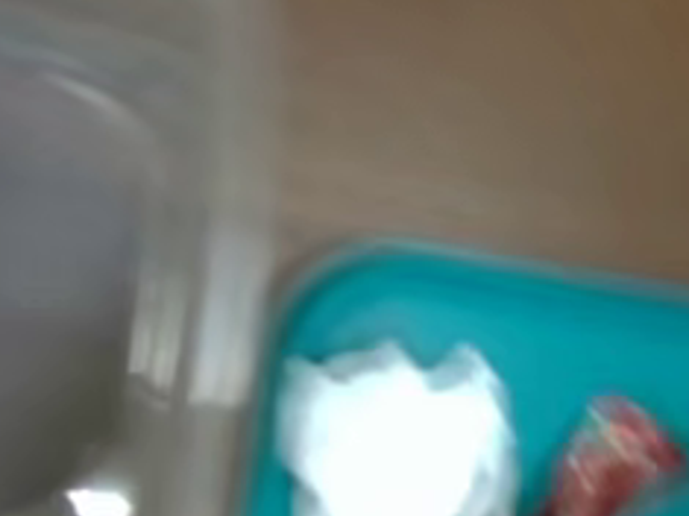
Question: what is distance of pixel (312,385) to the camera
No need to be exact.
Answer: 35 cm.

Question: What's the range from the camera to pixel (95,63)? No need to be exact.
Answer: 34 cm.

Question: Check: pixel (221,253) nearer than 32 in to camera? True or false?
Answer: True.

